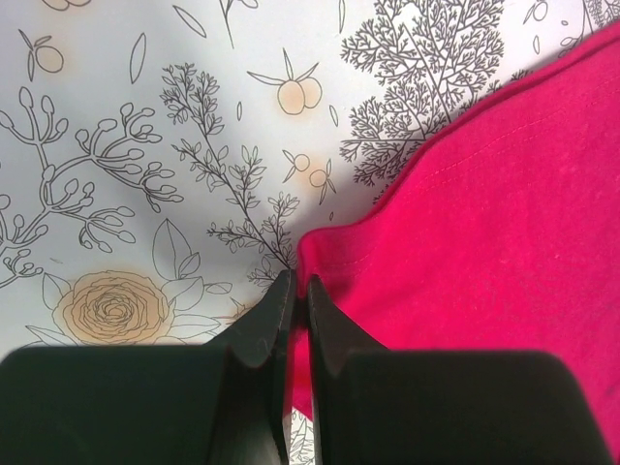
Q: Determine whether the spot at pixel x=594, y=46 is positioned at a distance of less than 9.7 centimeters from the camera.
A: no
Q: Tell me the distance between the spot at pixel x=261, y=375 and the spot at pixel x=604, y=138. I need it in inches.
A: about 7.1 inches
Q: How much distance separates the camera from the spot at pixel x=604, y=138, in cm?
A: about 16.0 centimeters
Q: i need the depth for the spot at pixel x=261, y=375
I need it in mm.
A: about 62 millimeters
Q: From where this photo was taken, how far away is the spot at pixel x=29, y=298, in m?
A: about 0.134 meters
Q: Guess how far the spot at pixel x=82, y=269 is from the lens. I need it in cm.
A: about 13.4 centimeters
